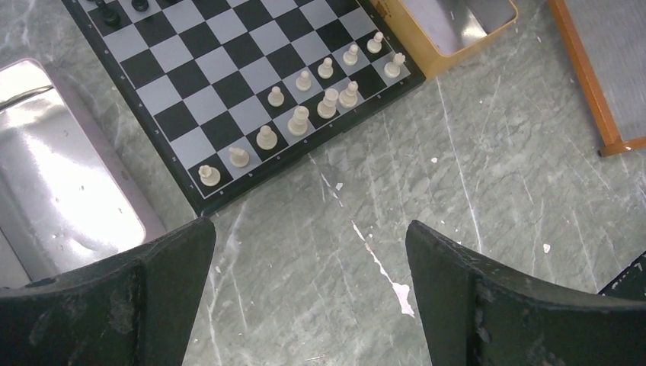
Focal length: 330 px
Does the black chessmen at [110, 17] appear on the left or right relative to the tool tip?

left

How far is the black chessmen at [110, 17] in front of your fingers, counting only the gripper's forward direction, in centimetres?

25.3

